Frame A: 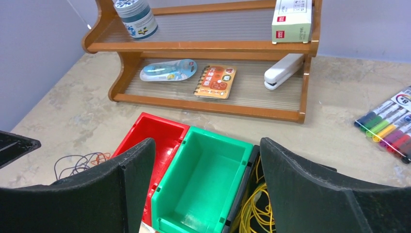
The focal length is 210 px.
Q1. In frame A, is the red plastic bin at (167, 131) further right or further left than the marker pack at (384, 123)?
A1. left

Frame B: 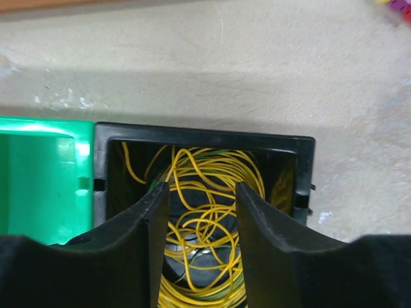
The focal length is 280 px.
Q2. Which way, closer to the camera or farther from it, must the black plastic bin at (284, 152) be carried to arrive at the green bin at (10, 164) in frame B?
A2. farther

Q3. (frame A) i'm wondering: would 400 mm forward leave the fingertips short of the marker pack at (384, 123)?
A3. no

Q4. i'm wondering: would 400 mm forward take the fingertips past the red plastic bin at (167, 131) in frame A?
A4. yes

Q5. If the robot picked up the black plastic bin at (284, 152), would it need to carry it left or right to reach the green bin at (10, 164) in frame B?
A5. left

